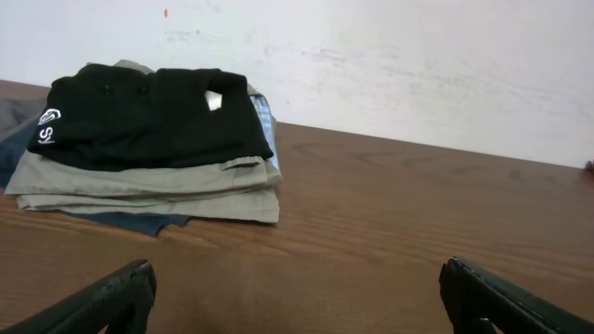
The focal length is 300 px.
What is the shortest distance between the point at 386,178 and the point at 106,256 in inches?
15.76

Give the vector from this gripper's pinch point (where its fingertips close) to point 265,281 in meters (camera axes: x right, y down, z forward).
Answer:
(-0.031, 0.075, 0.194)

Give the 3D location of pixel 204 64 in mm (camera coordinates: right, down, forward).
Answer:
(-175, -191, 554)

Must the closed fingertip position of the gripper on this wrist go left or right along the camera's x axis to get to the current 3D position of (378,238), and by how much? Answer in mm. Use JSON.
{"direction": "right", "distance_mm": 98}

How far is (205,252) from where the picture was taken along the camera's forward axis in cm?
30.4

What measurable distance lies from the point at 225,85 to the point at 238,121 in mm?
76

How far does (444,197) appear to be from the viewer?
484 mm

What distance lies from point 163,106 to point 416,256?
34.5 cm

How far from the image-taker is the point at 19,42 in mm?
525

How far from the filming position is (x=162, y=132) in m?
0.33

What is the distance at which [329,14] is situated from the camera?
1.695ft

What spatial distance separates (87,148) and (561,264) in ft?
1.92

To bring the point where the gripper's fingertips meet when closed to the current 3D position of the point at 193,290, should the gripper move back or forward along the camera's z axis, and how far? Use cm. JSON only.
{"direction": "forward", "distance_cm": 17.1}

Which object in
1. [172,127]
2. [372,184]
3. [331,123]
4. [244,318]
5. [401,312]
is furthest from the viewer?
[331,123]

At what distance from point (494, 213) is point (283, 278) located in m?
0.37

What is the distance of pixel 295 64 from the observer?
55.9 centimetres

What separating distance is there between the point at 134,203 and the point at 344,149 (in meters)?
0.36

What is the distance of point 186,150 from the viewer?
0.33m

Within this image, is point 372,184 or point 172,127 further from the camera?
point 372,184

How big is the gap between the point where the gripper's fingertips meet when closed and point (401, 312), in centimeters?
24.0

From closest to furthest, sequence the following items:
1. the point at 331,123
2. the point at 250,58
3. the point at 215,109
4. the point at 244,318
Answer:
the point at 244,318, the point at 215,109, the point at 250,58, the point at 331,123

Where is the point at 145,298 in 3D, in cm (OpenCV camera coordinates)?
(-4.6, 3.9, 8.9)

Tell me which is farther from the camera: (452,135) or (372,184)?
(452,135)

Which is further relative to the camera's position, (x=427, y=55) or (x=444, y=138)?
(x=444, y=138)

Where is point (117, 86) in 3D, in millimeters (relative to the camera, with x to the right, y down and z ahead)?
(-211, -94, 347)

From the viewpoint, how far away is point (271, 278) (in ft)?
0.96

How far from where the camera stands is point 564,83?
59.3 centimetres
